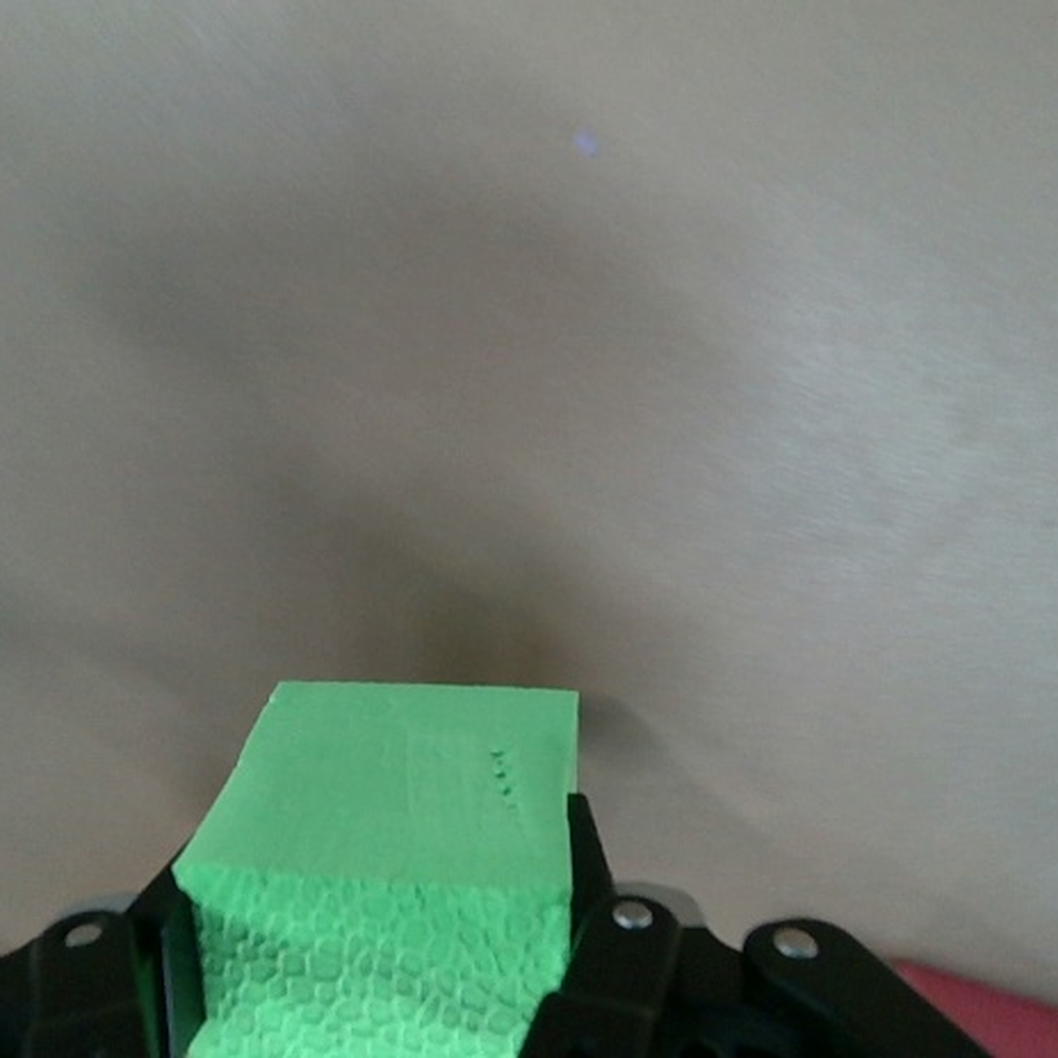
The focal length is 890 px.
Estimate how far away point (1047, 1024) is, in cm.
18.3
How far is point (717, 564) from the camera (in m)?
0.178
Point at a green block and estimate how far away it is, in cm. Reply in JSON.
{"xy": [377, 881], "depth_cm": 13.0}
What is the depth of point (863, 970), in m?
0.101
